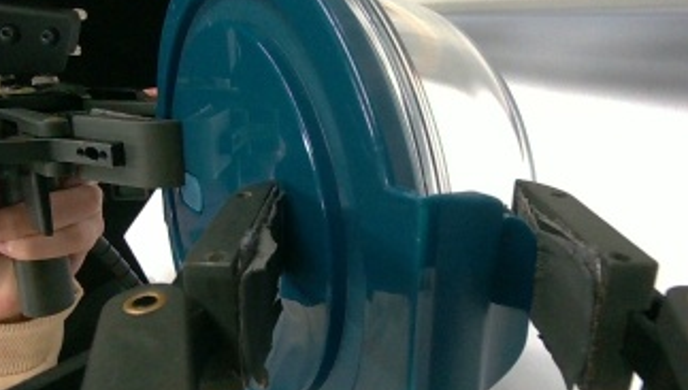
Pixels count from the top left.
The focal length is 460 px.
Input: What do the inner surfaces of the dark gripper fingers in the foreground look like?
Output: They look worn, with rough and ragged edges.
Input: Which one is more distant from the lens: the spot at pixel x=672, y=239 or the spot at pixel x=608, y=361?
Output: The spot at pixel x=672, y=239
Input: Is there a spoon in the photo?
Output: No, there isn't.
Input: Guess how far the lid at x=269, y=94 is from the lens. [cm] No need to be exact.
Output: 10 centimetres
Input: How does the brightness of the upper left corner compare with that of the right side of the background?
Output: The upper left corner is very dark, while the right side of the background is mostly bright white.
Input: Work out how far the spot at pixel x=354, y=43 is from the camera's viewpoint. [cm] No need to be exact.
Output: 7 centimetres
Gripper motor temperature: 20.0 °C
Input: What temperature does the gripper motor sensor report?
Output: The gripper motor sensor reports 20.0 °C.
